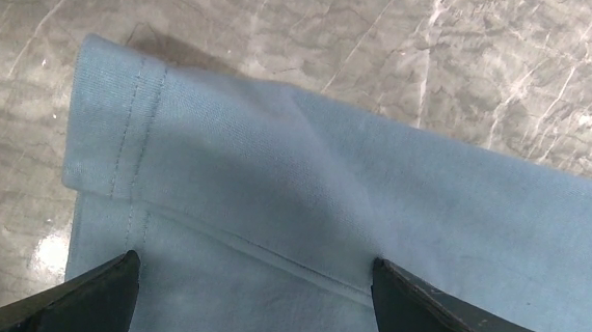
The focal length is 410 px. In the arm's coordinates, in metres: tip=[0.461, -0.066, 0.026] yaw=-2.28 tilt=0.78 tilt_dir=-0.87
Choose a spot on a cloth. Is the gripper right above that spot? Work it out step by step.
Cloth: at (259, 194)
Where the gripper would land: (252, 261)
Gap right in the image ~ 0.001 m
Gap up in the image ~ 0.026 m
Image right, in the arm's axes = (cos(yaw), sin(yaw)) = (cos(-2.28), sin(-2.28)) = (-0.651, -0.759)
Image up, in the arm's axes = (-sin(yaw), cos(yaw)) = (0.759, -0.651)
Move = gap right * image right + gap up * image up = 0.001 * (-0.651, -0.759) + 0.026 * (0.759, -0.651) = (0.019, -0.018) m
Target = tip + move = (0.461, -0.066) + (0.019, -0.018) = (0.480, -0.084) m
Distance to move = sqrt(0.019**2 + (-0.018)**2) = 0.026 m
Lined up (within 0.02 m)? 0.026 >= 0.02, so no
